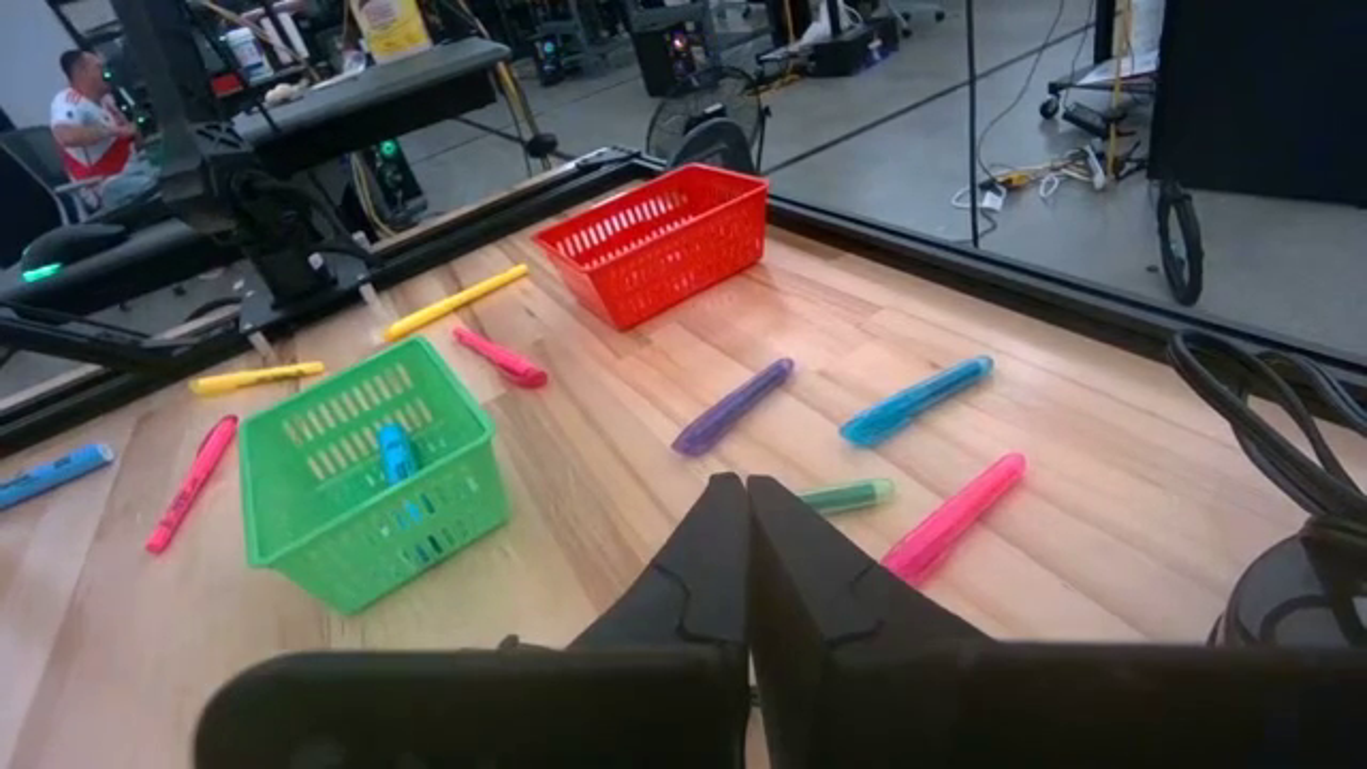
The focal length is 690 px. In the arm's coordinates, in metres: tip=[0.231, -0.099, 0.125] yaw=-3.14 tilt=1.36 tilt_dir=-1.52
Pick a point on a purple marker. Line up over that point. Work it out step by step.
Purple marker: pixel (699, 436)
Spot straight below the gripper: below the image
Error right in the image: about -0.034 m
Error up in the image: about 0.204 m
Image right, in the arm's axes = (cos(yaw), sin(yaw)) = (cos(-3.14), sin(-3.14)) = (-1.000, -0.002)
Image up, in the arm's axes = (-sin(yaw), cos(yaw)) = (0.002, -1.000)
Move = error right * image right + error up * image up = -0.034 * (-1.000, -0.002) + 0.204 * (0.002, -1.000) = (0.034, -0.204) m
Target = tip + move = (0.231, -0.099) + (0.034, -0.204) = (0.265, -0.303) m
Distance to move = sqrt(0.034^2 + (-0.204)^2) = 0.207 m
Lined up to begin with (within 0.02 m)? 0.207 >= 0.02, so no
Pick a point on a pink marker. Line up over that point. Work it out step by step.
Pink marker: pixel (923, 547)
Spot straight below the gripper: below the image
Error right in the image: about 0.051 m
Error up in the image: about 0.106 m
Image right, in the arm's axes = (cos(yaw), sin(yaw)) = (cos(-3.14), sin(-3.14)) = (-1.000, -0.002)
Image up, in the arm's axes = (-sin(yaw), cos(yaw)) = (0.002, -1.000)
Move = error right * image right + error up * image up = 0.051 * (-1.000, -0.002) + 0.106 * (0.002, -1.000) = (-0.051, -0.106) m
Target = tip + move = (0.231, -0.099) + (-0.051, -0.106) = (0.180, -0.205) m
Distance to move = sqrt((-0.051)^2 + (-0.106)^2) = 0.118 m
Lined up to begin with (within 0.02 m)? 0.118 >= 0.02, so no
